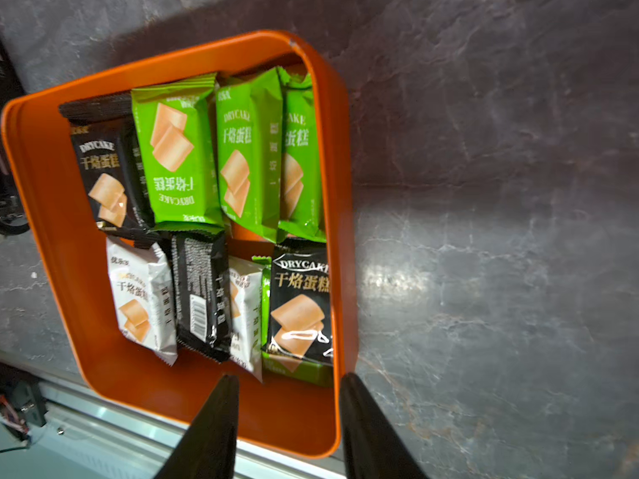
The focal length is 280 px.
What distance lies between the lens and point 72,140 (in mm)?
161

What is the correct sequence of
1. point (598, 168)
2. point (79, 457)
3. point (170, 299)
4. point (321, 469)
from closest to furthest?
1. point (598, 168)
2. point (170, 299)
3. point (321, 469)
4. point (79, 457)

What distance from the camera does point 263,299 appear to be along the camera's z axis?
0.176m

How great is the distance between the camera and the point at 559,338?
16.4cm

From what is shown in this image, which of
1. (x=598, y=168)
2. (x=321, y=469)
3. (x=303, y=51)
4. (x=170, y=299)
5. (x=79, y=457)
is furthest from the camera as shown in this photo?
(x=79, y=457)

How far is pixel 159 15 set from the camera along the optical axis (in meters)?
0.156

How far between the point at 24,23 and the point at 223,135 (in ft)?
0.648

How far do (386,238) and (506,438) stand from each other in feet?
0.440

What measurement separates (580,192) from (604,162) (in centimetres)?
1.4

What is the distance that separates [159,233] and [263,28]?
129 millimetres

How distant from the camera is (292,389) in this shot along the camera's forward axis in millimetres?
187

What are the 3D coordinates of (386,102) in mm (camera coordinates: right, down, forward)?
(33, -65, 146)

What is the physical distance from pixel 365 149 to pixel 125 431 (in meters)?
0.369

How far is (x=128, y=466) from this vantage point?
312mm

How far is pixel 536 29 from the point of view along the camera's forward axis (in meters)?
0.127

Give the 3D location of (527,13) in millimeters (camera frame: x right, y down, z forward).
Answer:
(84, -87, 126)

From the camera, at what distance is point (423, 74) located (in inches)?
5.50

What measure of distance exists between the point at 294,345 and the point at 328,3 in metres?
0.166

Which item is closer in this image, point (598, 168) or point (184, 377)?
point (598, 168)

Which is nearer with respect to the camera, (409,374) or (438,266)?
(438,266)

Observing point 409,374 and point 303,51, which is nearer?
point 303,51

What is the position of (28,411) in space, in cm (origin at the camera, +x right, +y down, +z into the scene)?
(-37.0, 20.4, 32.3)

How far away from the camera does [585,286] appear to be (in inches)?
6.06
